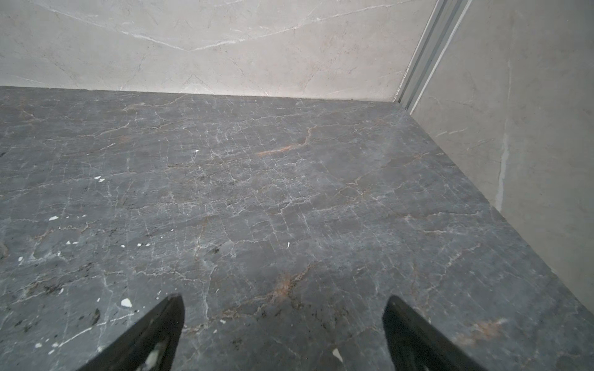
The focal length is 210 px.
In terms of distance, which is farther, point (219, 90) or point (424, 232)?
point (219, 90)

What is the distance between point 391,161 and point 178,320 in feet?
0.989

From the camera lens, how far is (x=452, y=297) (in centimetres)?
18.0

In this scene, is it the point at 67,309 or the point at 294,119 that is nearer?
the point at 67,309

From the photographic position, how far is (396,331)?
83 mm

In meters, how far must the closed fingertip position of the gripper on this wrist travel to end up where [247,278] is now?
0.092

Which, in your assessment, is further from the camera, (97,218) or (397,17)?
(397,17)

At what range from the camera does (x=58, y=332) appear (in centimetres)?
14.4

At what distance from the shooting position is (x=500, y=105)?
0.302 meters

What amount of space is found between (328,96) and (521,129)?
0.301 m

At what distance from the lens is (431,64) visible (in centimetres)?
39.8

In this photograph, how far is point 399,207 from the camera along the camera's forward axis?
0.243 m

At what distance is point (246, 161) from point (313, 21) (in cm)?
27.5

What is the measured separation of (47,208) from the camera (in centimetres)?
20.8

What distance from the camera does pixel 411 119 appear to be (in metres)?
0.386

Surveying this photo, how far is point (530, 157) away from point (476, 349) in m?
0.259

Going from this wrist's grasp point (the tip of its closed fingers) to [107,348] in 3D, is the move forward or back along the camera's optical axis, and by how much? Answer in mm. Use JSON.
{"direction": "back", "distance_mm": 29}

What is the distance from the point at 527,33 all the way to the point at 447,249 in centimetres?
29.5

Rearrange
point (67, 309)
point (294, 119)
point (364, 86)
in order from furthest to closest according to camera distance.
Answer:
1. point (364, 86)
2. point (294, 119)
3. point (67, 309)

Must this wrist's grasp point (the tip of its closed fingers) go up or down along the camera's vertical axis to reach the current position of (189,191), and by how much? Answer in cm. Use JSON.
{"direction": "up", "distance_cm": 4.4}

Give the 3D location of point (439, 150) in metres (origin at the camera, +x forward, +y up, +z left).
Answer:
(0.327, 0.053, -0.244)

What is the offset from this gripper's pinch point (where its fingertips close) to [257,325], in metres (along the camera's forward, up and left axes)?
(0.062, -0.047, 0.019)

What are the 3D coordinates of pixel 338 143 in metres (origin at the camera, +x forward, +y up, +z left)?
(0.319, 0.061, -0.084)

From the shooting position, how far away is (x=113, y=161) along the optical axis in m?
0.258

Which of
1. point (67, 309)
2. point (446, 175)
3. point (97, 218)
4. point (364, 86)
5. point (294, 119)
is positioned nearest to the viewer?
point (67, 309)

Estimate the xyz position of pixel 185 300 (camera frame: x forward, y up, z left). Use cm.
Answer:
(16.4, -8.4, 7.8)

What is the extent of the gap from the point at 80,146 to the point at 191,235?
210mm
